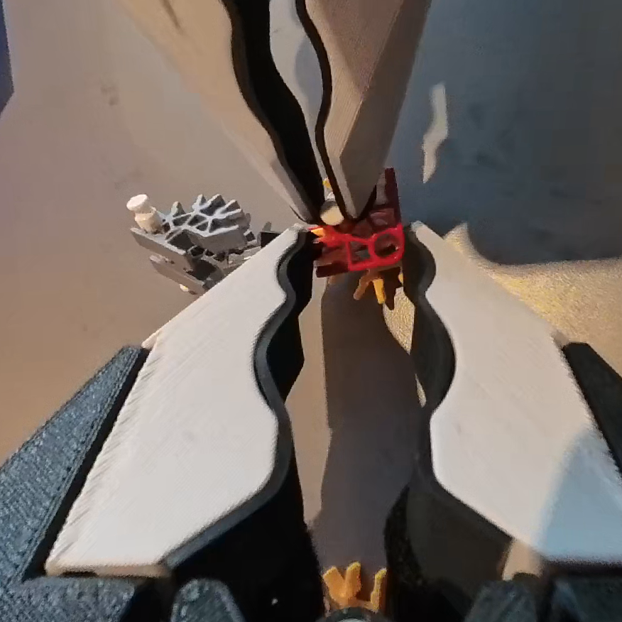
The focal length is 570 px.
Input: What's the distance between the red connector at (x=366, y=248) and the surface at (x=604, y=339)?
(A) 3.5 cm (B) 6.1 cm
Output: B
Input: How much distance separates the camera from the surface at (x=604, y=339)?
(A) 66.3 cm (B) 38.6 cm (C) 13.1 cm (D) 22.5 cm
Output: C
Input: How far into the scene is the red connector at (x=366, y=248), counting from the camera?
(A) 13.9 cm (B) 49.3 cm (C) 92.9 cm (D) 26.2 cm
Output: A
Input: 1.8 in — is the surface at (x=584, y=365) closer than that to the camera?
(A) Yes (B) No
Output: B
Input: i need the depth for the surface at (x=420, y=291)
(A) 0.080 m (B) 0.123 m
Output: B
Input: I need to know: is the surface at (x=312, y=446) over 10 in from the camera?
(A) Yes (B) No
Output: B
